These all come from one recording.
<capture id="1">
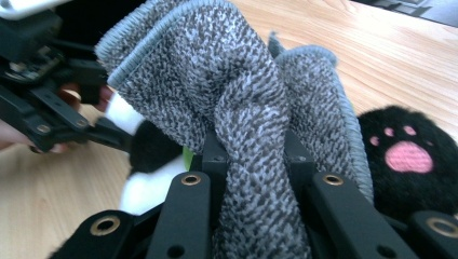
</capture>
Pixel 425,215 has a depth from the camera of 0.057 metres.
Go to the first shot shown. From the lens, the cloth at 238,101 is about 0.082 metres away.
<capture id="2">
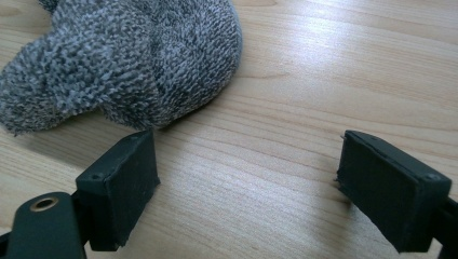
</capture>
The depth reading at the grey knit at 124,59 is 0.082 metres.
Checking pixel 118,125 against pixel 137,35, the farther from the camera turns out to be pixel 118,125.
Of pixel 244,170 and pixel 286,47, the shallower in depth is pixel 244,170.
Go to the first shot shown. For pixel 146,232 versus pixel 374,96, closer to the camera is pixel 146,232.
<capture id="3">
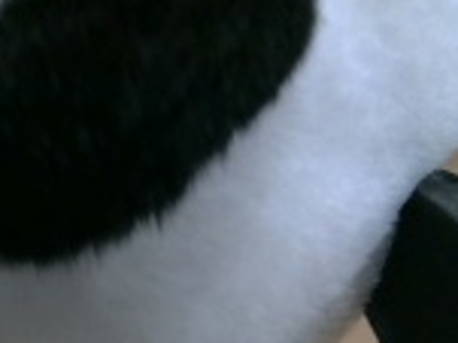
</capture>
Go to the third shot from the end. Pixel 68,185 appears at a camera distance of 0.248 metres.
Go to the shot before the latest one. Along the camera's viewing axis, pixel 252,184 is 0.103 metres out.
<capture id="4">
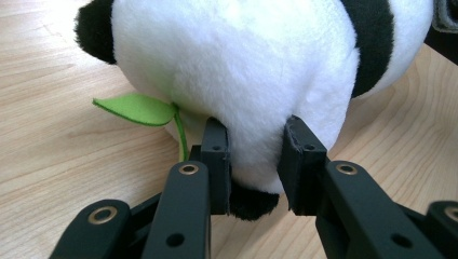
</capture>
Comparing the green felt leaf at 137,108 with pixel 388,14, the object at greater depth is pixel 388,14.
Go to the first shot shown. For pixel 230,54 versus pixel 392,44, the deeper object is pixel 392,44.
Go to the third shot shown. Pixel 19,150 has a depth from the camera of 0.085 metres.
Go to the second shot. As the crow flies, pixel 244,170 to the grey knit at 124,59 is 0.066 metres.
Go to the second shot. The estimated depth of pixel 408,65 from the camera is 0.135 metres.
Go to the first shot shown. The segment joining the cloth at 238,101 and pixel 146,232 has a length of 0.050 metres.
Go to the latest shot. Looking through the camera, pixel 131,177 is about 0.138 metres away.
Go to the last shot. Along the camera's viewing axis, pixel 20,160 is 0.127 metres out.
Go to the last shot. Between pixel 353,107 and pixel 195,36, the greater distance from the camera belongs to pixel 353,107.
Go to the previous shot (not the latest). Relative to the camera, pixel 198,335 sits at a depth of 0.100 metres.
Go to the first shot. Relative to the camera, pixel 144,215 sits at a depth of 0.066 metres.
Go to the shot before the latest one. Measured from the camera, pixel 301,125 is 0.085 metres away.
